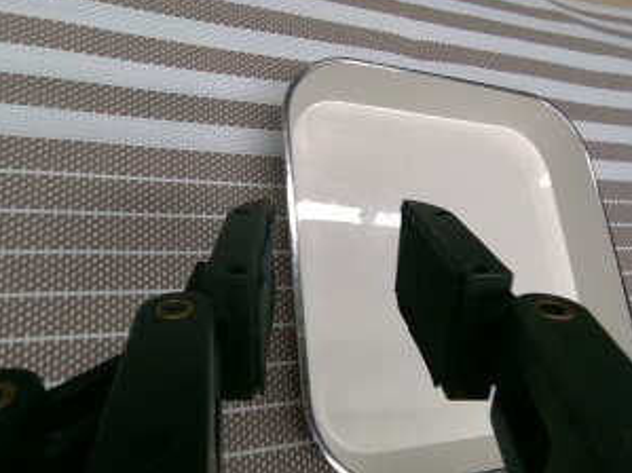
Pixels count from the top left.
| range to the mat at (x=17, y=144) | 14 centimeters |
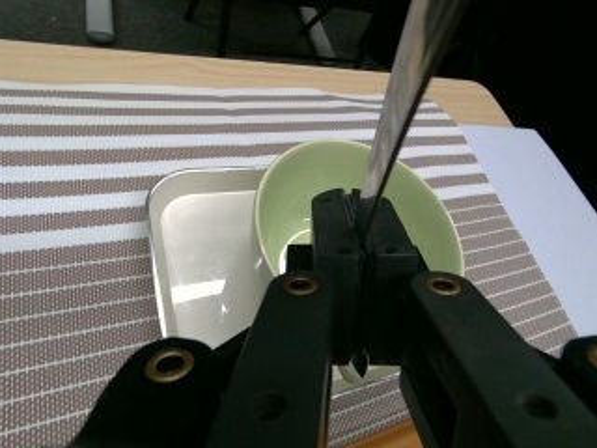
| range to the point at (x=51, y=310) | 21 centimeters |
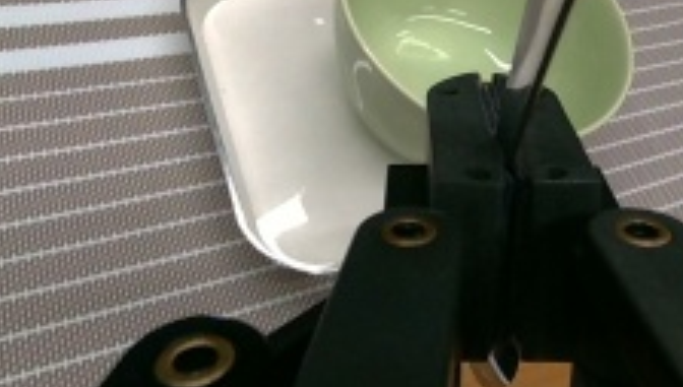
| range to the point at (x=99, y=364) | 23 centimeters |
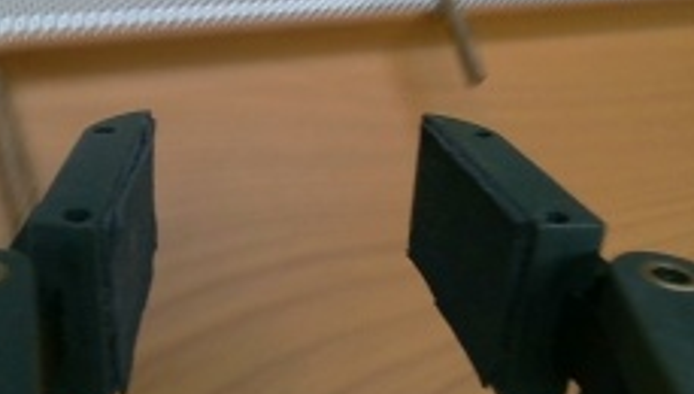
| range to the point at (x=95, y=322) | 8 centimeters |
